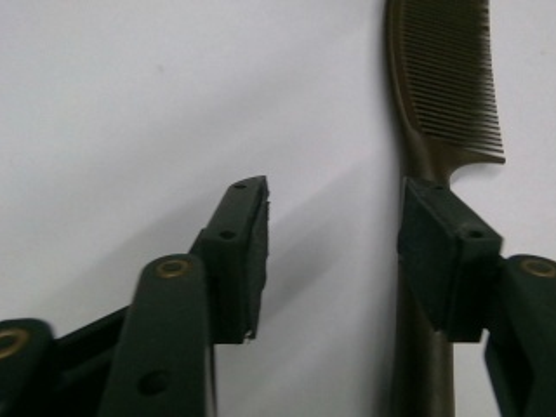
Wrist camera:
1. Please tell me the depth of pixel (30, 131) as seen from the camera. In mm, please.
145 mm
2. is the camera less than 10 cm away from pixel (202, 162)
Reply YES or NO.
NO
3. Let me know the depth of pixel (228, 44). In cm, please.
15.9 cm
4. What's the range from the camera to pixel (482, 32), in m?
0.168 m
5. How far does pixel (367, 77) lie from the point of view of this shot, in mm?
160 mm
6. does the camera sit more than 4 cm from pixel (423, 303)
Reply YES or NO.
YES
